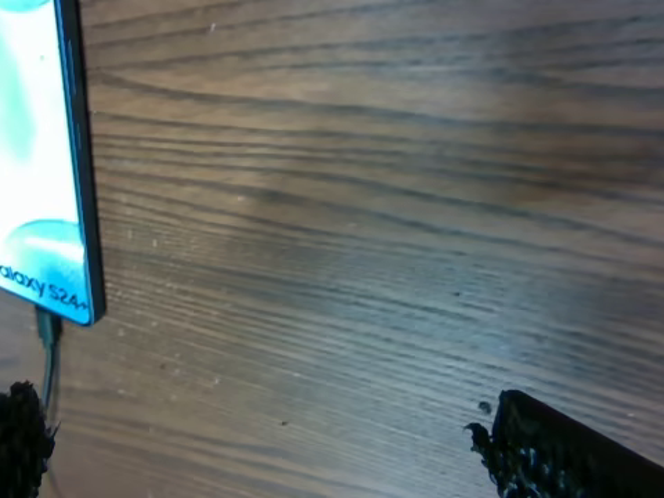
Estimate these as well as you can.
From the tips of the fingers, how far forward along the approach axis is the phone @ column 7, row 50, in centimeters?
11.0 centimeters
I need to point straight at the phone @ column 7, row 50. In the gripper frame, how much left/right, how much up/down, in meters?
Left 0.102 meters, up 0.069 meters
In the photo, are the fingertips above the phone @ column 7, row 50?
No
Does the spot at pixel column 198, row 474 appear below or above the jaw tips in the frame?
Below
